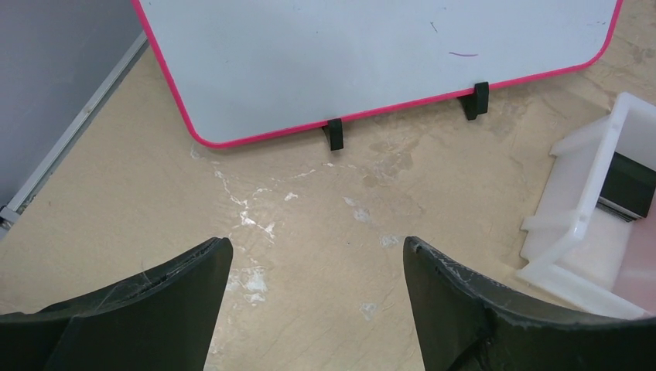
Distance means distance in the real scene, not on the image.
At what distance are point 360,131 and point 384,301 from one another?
0.173 meters

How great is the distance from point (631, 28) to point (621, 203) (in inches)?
8.75

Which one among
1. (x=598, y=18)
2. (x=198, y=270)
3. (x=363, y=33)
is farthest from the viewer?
(x=598, y=18)

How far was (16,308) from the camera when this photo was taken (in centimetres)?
30.3

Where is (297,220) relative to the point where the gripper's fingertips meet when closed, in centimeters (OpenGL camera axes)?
(-2.7, -0.7, -18.1)

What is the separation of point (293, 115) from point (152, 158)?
15.2 centimetres

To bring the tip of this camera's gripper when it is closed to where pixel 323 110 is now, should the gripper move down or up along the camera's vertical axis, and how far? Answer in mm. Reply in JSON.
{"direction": "up", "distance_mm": 98}

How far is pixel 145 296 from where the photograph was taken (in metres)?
0.080

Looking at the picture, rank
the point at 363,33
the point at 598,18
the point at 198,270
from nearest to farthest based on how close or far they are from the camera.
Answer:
the point at 198,270 < the point at 363,33 < the point at 598,18

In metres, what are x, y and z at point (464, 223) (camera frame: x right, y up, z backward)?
(0.134, -0.036, -0.337)

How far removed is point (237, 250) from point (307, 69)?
18.0cm

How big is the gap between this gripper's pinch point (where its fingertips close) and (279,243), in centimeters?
18.4

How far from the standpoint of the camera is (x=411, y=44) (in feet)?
0.966

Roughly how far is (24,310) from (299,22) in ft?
1.173

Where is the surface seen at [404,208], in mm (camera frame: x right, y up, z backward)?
(73, -20, -337)

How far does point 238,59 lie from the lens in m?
0.278

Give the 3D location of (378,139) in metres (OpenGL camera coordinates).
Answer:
(0.048, 0.052, -0.348)

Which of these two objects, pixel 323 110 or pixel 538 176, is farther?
pixel 538 176

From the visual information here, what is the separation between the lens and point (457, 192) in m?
0.343

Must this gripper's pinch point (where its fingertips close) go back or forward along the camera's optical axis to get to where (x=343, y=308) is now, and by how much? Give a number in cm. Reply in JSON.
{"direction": "forward", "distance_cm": 16.8}

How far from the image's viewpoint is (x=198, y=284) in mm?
111

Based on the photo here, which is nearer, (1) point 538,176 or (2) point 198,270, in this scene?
(2) point 198,270

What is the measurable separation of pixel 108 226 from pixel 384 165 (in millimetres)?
278

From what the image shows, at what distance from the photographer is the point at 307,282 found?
1.046 feet

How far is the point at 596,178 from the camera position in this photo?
0.271 m

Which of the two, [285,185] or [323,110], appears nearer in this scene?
[323,110]

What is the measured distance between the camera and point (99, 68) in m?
0.357
